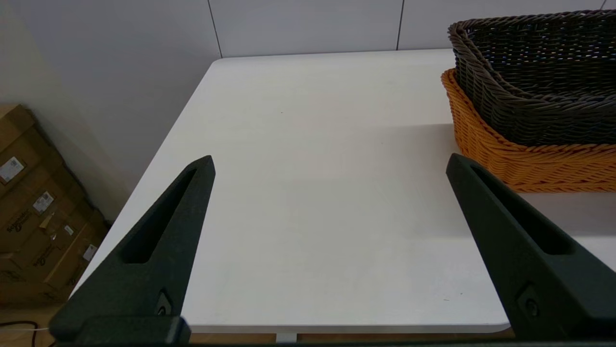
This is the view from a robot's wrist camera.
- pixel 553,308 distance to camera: 7 centimetres.
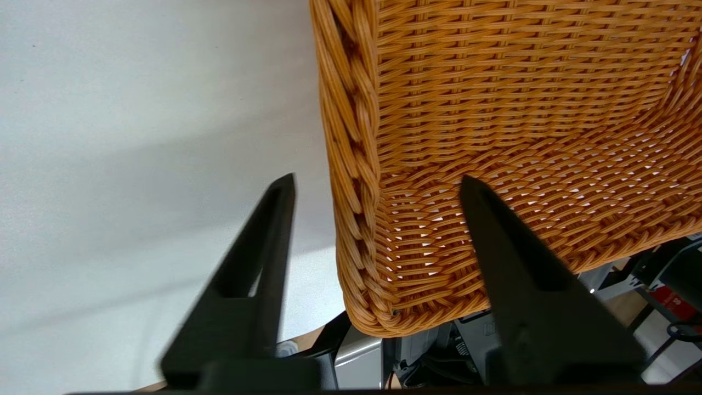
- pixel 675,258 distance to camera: 49 centimetres.
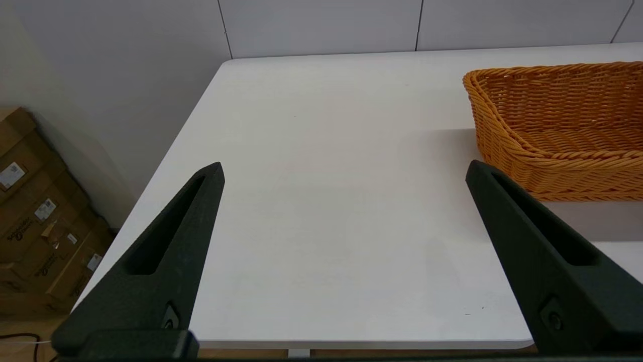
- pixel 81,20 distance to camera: 65 centimetres.
